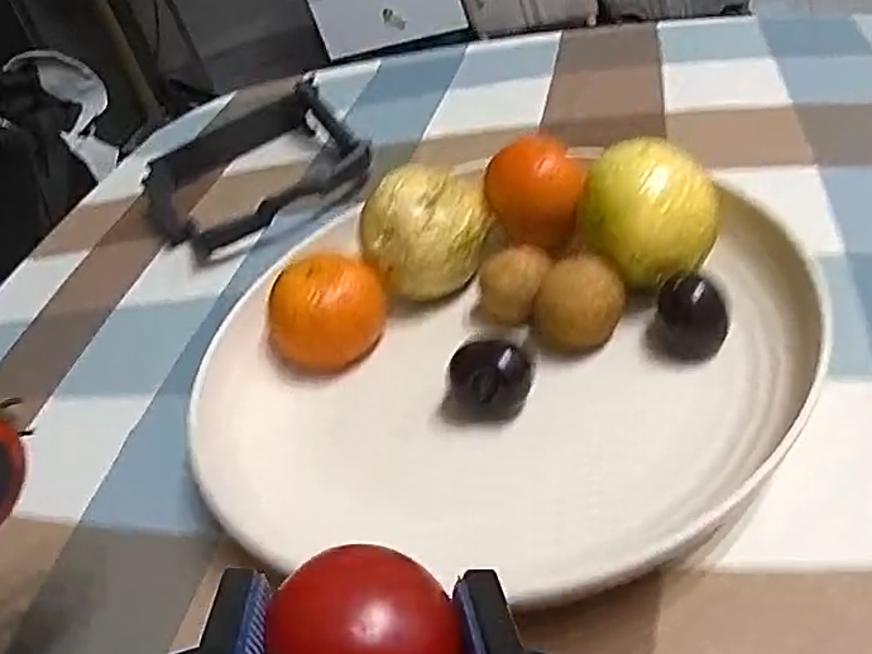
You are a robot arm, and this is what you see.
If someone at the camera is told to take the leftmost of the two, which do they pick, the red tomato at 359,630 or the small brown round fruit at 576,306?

The red tomato

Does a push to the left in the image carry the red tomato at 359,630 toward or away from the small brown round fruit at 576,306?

Away from

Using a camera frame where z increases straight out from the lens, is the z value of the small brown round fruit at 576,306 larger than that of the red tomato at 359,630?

Yes

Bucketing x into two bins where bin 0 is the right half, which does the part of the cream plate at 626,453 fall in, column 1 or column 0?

Column 0

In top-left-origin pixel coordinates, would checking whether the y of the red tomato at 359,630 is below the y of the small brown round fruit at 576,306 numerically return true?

No

